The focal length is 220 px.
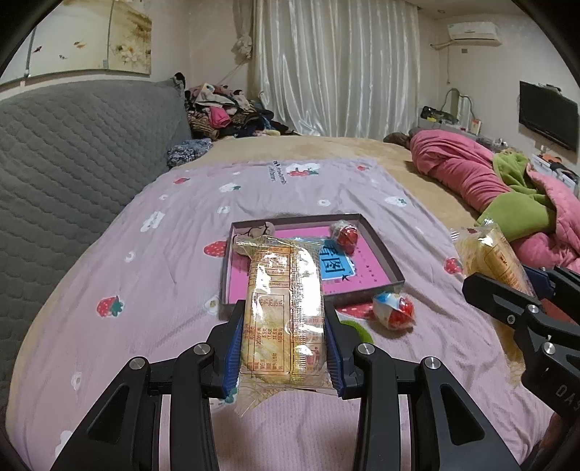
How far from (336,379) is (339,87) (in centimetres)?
283.0

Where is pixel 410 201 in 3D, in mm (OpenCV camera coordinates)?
(388, -146, 618)

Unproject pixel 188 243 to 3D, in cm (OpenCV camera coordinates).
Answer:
(-21.9, -1.2, 46.8)

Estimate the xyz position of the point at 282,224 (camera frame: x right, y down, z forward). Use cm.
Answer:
(-0.9, -5.5, 50.3)

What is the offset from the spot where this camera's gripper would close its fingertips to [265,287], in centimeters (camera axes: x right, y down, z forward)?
(-1.0, -1.6, -2.1)

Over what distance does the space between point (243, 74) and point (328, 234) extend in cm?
250.1

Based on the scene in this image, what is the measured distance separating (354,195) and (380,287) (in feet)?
1.194

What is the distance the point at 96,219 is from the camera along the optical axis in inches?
21.09

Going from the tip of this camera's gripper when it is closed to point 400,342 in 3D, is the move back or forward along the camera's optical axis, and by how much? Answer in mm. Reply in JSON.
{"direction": "forward", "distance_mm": 141}

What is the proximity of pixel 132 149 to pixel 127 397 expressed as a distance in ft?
3.466

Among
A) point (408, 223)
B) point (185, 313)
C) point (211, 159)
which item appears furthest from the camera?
point (211, 159)

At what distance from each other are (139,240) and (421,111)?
3.474 m

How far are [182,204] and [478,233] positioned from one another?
67.9 centimetres

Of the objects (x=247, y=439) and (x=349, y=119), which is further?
(x=349, y=119)

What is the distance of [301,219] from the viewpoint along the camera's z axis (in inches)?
19.86

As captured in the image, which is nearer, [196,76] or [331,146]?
[331,146]

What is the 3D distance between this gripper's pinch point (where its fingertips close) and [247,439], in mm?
189

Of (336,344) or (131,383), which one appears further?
(336,344)

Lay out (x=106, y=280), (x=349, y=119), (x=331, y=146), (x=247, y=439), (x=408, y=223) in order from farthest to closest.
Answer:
(x=349, y=119) → (x=331, y=146) → (x=408, y=223) → (x=106, y=280) → (x=247, y=439)

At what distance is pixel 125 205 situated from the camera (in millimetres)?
696

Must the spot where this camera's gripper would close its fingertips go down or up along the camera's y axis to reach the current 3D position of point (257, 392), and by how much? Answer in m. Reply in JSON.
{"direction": "down", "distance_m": 0.033}

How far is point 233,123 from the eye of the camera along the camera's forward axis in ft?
5.168

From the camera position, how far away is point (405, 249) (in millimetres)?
441

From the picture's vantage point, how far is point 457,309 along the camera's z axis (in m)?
0.299

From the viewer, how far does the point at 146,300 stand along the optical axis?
1.093ft

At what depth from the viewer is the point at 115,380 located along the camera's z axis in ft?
0.165

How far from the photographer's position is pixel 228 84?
1985 mm
